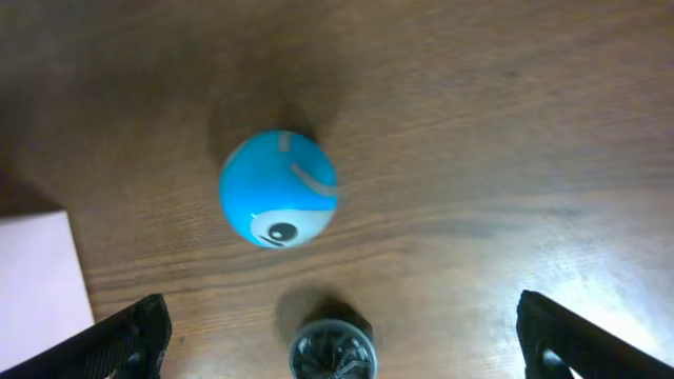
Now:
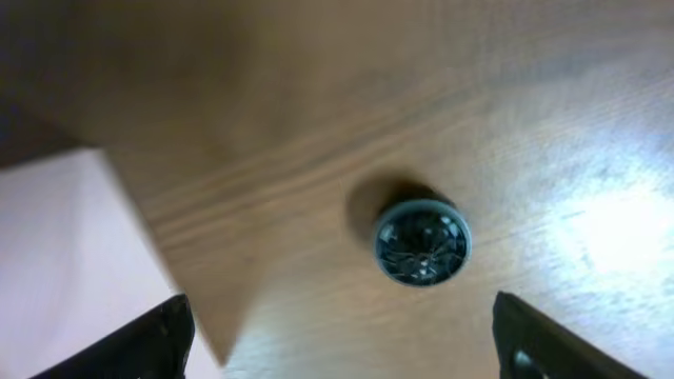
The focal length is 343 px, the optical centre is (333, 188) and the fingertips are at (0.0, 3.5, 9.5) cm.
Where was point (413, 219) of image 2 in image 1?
[328, 336]
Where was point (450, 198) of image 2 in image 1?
[368, 320]
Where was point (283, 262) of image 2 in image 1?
[210, 350]
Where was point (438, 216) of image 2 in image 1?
[349, 337]
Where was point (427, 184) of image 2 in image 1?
[350, 303]
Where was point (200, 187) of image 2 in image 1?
[149, 264]
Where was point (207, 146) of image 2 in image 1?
[164, 230]
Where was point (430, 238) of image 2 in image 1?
[339, 356]
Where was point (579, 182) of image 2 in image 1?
[481, 326]
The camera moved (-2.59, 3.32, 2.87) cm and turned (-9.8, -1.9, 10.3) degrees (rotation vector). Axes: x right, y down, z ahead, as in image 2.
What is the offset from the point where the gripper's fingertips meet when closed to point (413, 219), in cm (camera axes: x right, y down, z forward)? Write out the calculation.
In image 1: (328, 336)
Lens distortion: small
With the camera's turn undone = (328, 336) rotated by (9.8, 1.9, -10.3) degrees = (359, 269)
Shift in x = 359 − 413 = -54 px
Pixels from centre = 359 − 333 = 26 px
Depth = (focal length × move right − pixels from centre × move ahead) / shift = (343 × (-2.59) − 26 × 2.87) / (-54) = (-888.37 − 74.62) / (-54) = -962.99 / (-54) = 17.8 cm
Right of the camera = (x − centre x) × depth / focal length = (413 − 333) × 17.8 / 343 = 4.2 cm
Down from the camera = (y − centre y) × depth / focal length = (219 − 188) × 17.8 / 343 = 1.6 cm
Offset = (right, down, depth) − fingertips = (4.2, 1.6, 17.8) − (0.0, 3.5, 9.5) = (4.2, -1.9, 8.3) cm
If I closed now, would that point be between the fingertips? no
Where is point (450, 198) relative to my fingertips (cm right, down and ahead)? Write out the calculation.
In image 1: (368, 320)
Lens distortion: small
With the camera's turn undone = (368, 320) rotated by (9.8, 1.9, -10.3) degrees = (395, 248)
Shift in x = 395 − 450 = -55 px
Pixels from centre = 395 − 333 = 62 px
Depth = (focal length × move right − pixels from centre × move ahead) / shift = (343 × (-2.59) − 62 × 2.87) / (-55) = (-888.37 − 177.94) / (-55) = -1066.31 / (-55) = 19.4 cm
Right of the camera = (x − centre x) × depth / focal length = (450 − 333) × 19.4 / 343 = 6.6 cm
Down from the camera = (y − centre y) × depth / focal length = (198 − 188) × 19.4 / 343 = 0.6 cm
Offset = (right, down, depth) − fingertips = (6.6, 0.6, 19.4) − (0.0, 3.5, 9.5) = (6.6, -2.9, 9.9) cm
If I closed now, would that point be between the fingertips? no
